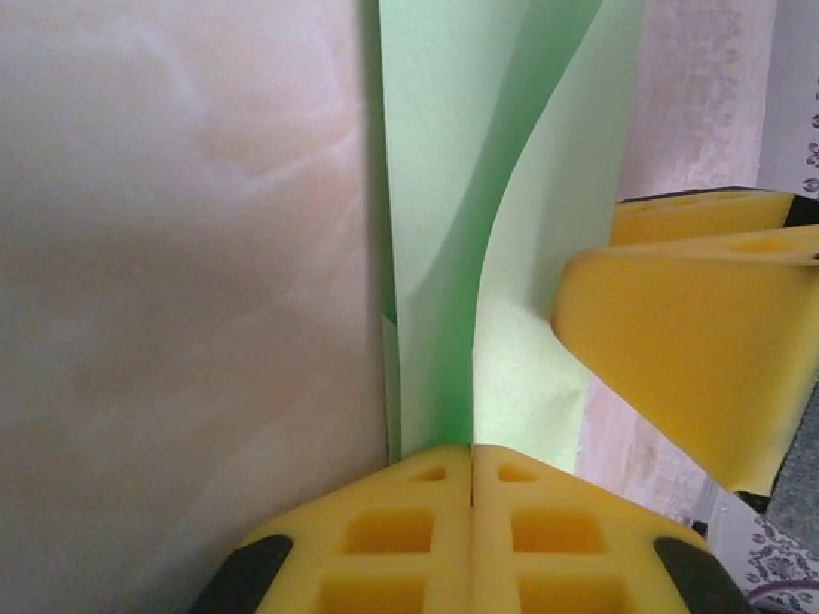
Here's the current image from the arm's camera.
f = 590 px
> In gripper-forward terms, how far away is the green paper at pixel (486, 11) from the tips (centimetres)?
3.0
> Before approaching the light-green paper sheet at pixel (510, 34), how far must I move horizontally and vertically to be lined up (centimetres)?
right: 0.6 and up: 6.3
> how far should the hand go to the side and up or down to be in front of the green paper at pixel (486, 11)
Answer in centimetres.
right: 0.2 and up: 6.7
> If we only count the gripper's forward direction, how far is the light-green paper sheet from the fingertips (centimetres)?
3.5
